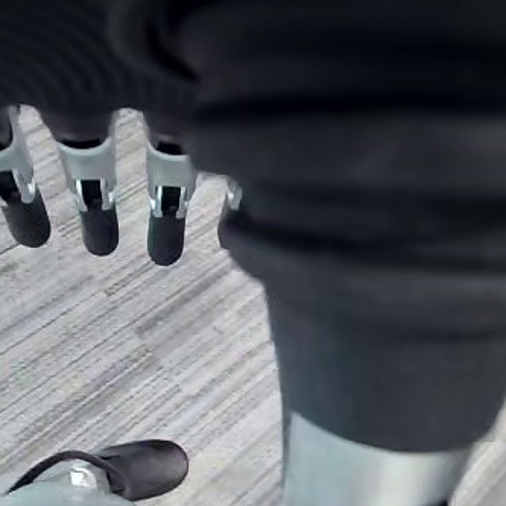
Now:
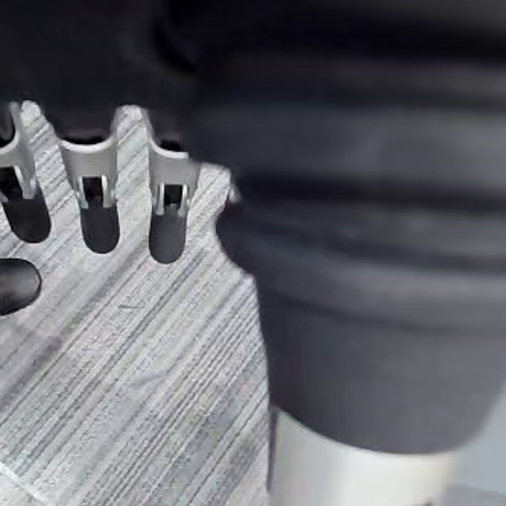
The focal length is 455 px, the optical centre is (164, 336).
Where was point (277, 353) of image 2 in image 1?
on the gripper
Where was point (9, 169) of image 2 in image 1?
on the gripper
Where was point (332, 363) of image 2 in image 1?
on the gripper
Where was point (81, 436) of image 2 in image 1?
out of view
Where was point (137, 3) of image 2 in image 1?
on the gripper
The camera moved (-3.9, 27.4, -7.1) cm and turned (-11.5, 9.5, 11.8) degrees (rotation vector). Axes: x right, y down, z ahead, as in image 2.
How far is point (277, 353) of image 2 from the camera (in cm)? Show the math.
In image 1: it moves with the camera, so can't triangulate
Depth: about 6.5 cm
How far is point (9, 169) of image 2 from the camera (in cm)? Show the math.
In image 1: it moves with the camera, so can't triangulate
Depth: about 14.3 cm
